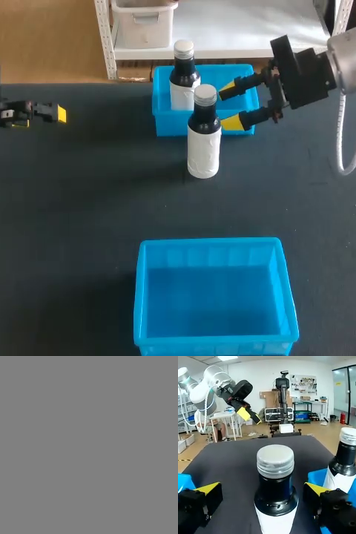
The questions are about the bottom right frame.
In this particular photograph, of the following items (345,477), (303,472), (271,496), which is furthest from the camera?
(303,472)

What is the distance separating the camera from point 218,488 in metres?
0.093

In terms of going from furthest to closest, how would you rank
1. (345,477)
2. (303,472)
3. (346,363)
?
1. (346,363)
2. (303,472)
3. (345,477)

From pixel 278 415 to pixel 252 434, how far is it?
1031 millimetres

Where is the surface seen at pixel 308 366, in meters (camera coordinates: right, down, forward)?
(1.641, -3.086, 3.461)

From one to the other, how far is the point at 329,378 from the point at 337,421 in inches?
74.57

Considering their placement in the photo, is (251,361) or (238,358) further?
(251,361)

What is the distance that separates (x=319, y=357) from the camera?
112.54 inches

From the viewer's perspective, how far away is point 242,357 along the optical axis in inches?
116.08

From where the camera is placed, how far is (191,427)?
3936mm

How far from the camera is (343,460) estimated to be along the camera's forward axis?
159 mm

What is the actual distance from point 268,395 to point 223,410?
6.005ft

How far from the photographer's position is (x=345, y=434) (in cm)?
14.9

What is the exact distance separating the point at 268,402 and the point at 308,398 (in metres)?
1.648

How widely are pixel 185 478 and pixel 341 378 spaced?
503.6 centimetres

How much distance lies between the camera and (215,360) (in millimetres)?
2658

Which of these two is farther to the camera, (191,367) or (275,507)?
(191,367)

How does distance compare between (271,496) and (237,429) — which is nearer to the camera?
(271,496)

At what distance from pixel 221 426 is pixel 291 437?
2.265 metres

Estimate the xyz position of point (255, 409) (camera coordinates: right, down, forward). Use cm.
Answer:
(-42.6, -134.0, 414.0)

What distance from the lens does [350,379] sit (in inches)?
103.90

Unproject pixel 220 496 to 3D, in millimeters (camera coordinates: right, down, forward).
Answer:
(-44, 49, 92)

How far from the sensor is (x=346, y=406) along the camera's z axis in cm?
334.6
